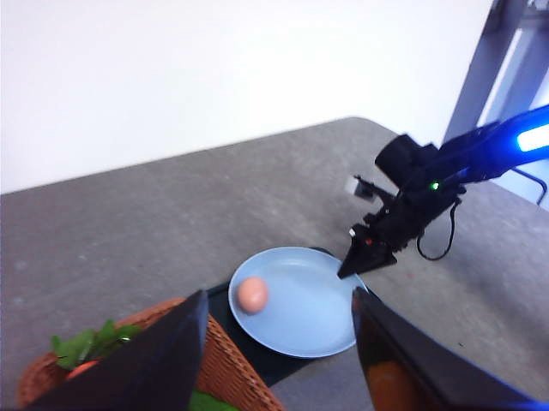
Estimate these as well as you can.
In reality, the egg at (251, 294) is four centimetres wide.
Comparing the plate at (309, 307) and the basket at (219, 368), the smaller distance from the camera belongs to the basket.
The distance between the lens and the egg at (251, 294) is fifty-three centimetres.
